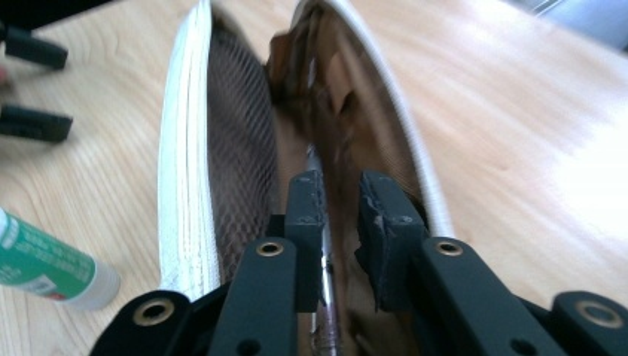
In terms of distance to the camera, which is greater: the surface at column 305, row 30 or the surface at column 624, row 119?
surface at column 624, row 119
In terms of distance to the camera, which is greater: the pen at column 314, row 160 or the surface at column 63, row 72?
surface at column 63, row 72
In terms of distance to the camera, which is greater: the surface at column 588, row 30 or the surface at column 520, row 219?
surface at column 588, row 30
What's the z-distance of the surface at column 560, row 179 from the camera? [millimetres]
220
